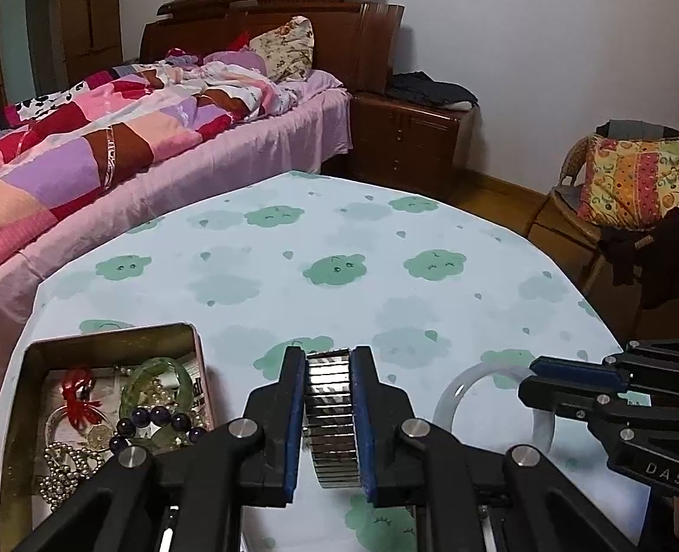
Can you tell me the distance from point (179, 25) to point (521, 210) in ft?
8.257

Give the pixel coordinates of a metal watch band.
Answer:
[330, 418]

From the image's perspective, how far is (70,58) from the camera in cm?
204.0

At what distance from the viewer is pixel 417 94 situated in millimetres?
1506

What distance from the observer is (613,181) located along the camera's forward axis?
876mm

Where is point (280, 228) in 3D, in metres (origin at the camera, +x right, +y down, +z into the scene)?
(-0.069, -0.055, 0.419)

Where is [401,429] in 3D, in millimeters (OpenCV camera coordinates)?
(14, 35, 78)

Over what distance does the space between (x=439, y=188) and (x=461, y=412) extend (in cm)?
149.6

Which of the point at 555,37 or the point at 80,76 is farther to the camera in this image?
the point at 80,76

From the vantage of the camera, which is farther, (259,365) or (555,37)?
(555,37)

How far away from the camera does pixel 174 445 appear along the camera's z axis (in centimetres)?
19.9

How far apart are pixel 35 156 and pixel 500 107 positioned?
194.8 centimetres

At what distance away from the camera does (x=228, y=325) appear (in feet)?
1.021

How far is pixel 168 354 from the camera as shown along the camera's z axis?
263 millimetres

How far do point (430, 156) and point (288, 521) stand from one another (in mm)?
1578

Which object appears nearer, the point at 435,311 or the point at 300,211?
the point at 435,311

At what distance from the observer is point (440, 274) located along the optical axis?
0.372 m

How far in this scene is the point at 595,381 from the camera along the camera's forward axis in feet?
0.499
